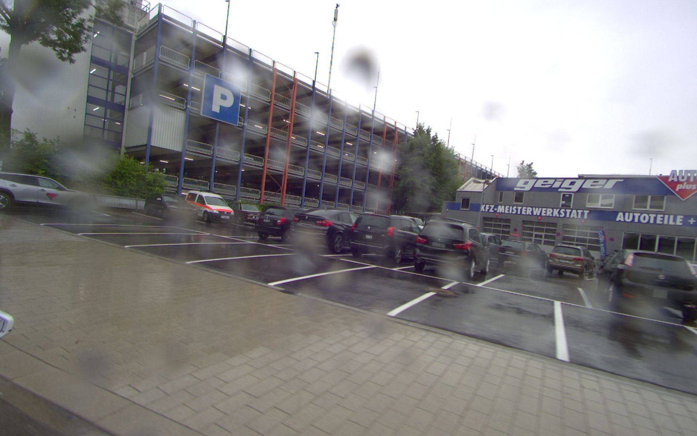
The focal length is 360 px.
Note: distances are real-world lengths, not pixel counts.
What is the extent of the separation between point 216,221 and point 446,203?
1244 inches

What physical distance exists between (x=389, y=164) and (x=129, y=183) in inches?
1689

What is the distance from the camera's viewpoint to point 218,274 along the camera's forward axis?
7366mm

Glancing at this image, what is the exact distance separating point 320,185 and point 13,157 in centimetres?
2599

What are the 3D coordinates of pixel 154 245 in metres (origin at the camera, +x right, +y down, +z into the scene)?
(-5.43, 0.48, 9.94)

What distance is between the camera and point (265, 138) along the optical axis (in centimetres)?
3482

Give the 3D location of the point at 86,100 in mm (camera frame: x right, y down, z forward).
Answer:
(-20400, -9466, 27777)

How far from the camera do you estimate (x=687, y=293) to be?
315 inches

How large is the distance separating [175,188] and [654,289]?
29.6 m

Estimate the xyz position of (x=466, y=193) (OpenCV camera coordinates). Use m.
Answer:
(14.60, -4.14, 44.87)

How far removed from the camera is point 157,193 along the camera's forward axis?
24.2 m

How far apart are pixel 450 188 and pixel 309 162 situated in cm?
1932

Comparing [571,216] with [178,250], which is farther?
[571,216]

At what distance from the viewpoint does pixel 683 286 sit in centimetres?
808

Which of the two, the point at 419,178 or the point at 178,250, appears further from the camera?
the point at 419,178

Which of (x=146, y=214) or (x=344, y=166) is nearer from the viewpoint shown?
(x=146, y=214)

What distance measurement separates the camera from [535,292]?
31.6 feet

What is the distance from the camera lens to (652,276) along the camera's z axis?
8.36m

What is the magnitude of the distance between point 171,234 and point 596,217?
37941 millimetres

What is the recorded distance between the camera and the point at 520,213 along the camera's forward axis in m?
40.2

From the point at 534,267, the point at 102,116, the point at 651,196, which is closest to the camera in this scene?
the point at 534,267

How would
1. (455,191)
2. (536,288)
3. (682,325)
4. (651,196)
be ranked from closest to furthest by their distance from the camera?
(682,325) → (536,288) → (651,196) → (455,191)

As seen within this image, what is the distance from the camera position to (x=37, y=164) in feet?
64.3
